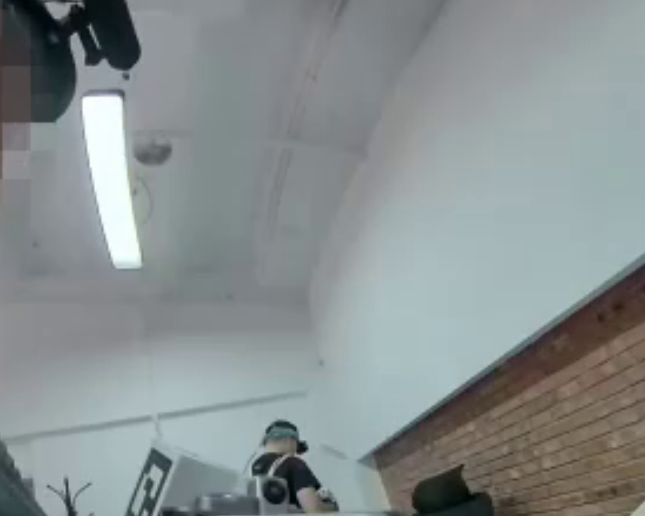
Q1. What's the distance from my viewpoint to point x=154, y=156? Tell me briefly.
A1. Judging by eye, point x=154, y=156 is 1.97 m from the camera.

Q2. Say which is more distant from the camera: point x=215, y=93 or point x=351, y=439. Answer in a sentence.
A2. In this photo, of point x=215, y=93 and point x=351, y=439, the more distant one is point x=351, y=439.

Q3. What's the range from the camera to point x=450, y=182? Tell me briefly.
A3. Point x=450, y=182 is at a depth of 1.57 m.

